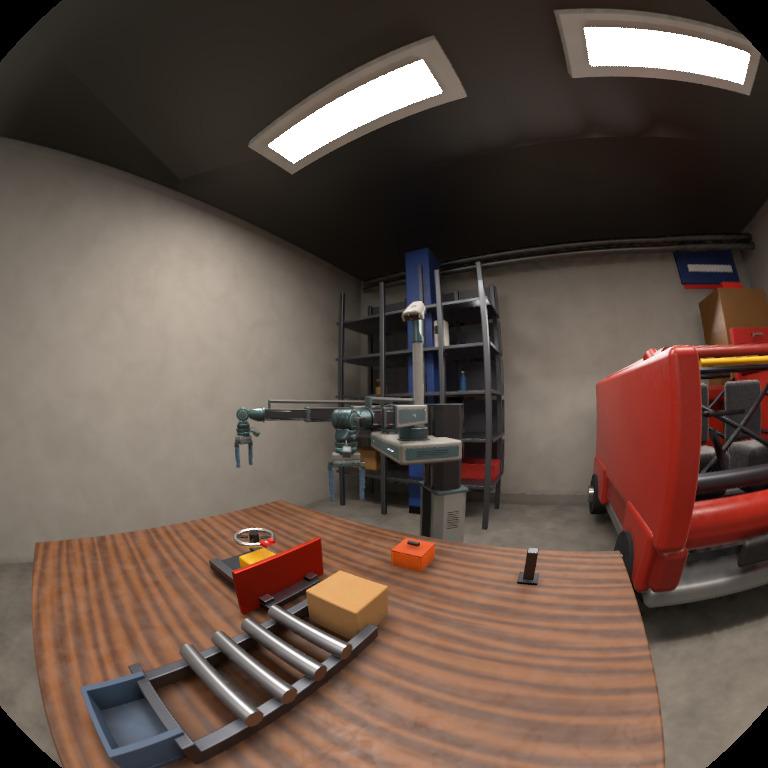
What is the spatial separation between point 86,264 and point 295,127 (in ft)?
6.87

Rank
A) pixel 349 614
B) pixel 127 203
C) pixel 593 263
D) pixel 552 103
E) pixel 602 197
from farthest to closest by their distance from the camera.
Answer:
pixel 593 263 → pixel 602 197 → pixel 127 203 → pixel 552 103 → pixel 349 614

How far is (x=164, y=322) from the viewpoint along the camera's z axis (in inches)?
89.86

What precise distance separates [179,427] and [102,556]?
2164mm

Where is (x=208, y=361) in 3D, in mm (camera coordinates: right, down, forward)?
(-1786, -229, 2715)

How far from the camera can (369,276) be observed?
496.3 centimetres

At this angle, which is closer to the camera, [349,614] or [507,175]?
[349,614]

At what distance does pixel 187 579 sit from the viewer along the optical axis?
0.58 m

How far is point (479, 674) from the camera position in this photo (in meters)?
0.33

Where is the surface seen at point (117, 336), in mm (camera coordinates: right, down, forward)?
(-2303, -411, 1873)

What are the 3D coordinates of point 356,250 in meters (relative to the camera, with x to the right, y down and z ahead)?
(-0.394, -1.915, 4.036)

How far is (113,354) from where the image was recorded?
1.84 metres

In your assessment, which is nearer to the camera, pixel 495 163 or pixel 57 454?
pixel 57 454

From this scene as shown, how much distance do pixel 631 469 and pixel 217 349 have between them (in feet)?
12.10

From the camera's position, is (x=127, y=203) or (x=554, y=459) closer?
(x=127, y=203)

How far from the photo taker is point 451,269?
12.978 feet

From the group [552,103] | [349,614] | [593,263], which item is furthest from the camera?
[593,263]

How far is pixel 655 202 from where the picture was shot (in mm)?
2014

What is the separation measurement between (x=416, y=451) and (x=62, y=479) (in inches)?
108.09

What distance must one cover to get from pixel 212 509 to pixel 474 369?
351.8 centimetres

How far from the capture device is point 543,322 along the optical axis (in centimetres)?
355.3

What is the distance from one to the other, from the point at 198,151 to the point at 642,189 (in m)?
4.46

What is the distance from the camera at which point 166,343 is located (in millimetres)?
2308
